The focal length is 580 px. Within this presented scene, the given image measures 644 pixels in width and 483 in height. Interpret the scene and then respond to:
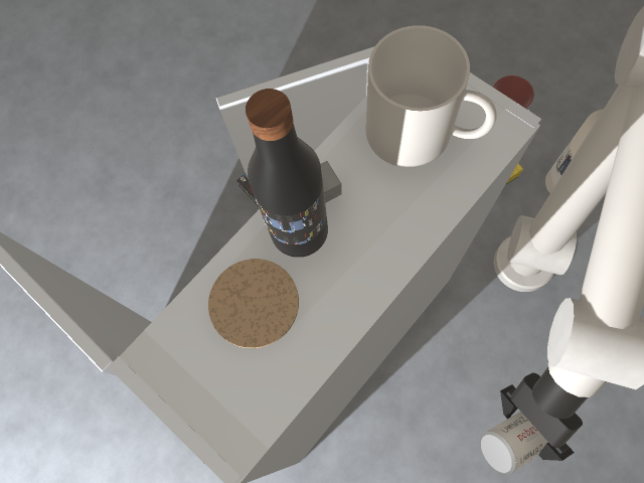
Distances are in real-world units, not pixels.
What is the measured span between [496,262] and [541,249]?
157mm

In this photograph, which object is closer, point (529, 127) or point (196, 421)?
point (196, 421)

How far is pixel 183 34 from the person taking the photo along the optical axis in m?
1.470

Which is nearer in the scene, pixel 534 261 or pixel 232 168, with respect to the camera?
pixel 534 261

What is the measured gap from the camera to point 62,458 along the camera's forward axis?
114.8cm

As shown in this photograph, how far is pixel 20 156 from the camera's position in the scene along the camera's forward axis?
137.8 centimetres

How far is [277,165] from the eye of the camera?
42.5 cm

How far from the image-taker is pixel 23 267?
61.0 cm

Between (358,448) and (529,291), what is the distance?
473mm

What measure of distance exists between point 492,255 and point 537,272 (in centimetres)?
10.6

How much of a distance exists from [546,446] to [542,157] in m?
0.698

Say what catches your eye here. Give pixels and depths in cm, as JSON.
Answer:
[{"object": "mug", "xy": [419, 82], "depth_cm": 61.7}, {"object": "can", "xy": [511, 444], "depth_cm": 83.9}, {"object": "coaster", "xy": [254, 303], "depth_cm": 57.1}, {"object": "bottle", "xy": [285, 177], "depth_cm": 43.6}]

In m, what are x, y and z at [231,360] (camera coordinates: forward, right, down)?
(0.558, -0.087, 0.115)

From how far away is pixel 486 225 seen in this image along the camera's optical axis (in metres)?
1.261

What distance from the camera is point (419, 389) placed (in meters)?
1.155

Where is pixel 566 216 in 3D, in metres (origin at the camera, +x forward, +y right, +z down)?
(0.951, 0.401, -0.041)

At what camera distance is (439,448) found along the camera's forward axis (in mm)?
1118

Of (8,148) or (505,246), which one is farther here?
(8,148)
